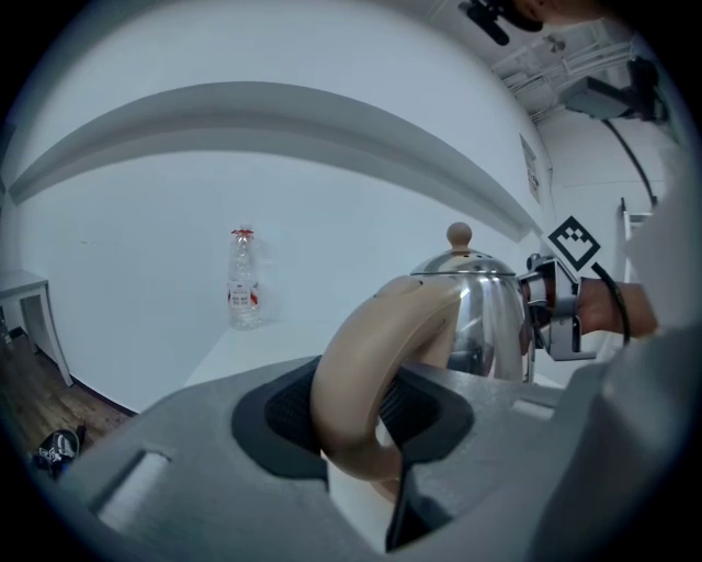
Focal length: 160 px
[request] Camera distance of pixel <340, 201>?
1: 53 cm
2: 28 cm
[reply] 1: 53 cm
[request] Which lies at a shorter distance from the camera: pixel <262, 221> or pixel <428, 199>?
1: pixel <428, 199>
2: pixel <262, 221>
[reply] 2: pixel <262, 221>
[request] How far is pixel <255, 190> from me, looking through this camera?
1: 77 cm
2: 137 cm
3: 44 cm
4: 25 cm
[reply] 3: 44 cm
